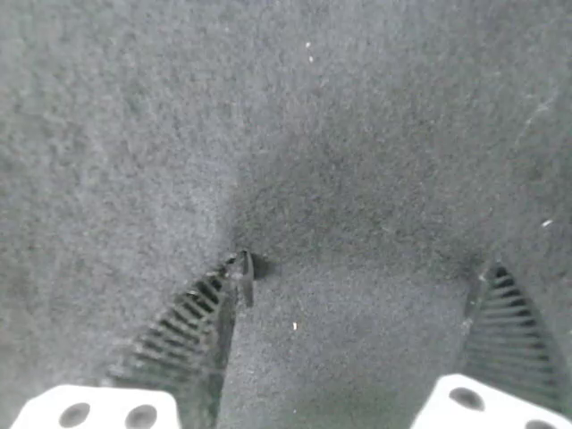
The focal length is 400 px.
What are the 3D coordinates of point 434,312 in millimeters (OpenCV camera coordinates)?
(49, 33, 129)

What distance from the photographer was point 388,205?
0.376ft

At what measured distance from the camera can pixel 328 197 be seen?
0.372ft

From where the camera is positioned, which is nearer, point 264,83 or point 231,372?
point 264,83

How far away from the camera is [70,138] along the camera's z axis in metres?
0.105

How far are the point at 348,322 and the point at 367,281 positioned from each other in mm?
16

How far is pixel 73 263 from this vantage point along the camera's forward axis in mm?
119

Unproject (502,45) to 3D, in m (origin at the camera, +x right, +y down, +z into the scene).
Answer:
(0.054, -0.040, 0.099)

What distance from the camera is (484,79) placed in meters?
0.102

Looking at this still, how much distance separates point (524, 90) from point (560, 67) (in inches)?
0.40

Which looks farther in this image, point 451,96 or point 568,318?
point 568,318

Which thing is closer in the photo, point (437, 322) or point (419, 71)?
point (419, 71)

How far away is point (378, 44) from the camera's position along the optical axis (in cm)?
9.9

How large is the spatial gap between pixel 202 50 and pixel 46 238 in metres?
0.069

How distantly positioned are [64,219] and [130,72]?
0.149 ft

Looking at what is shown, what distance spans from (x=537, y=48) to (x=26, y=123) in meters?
0.129

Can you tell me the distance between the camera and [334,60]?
0.327 feet

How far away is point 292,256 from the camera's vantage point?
4.74 inches

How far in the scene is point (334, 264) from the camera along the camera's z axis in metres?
0.122

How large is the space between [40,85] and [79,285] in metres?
0.058

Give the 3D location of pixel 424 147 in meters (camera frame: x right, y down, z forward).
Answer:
(0.038, -0.016, 0.109)
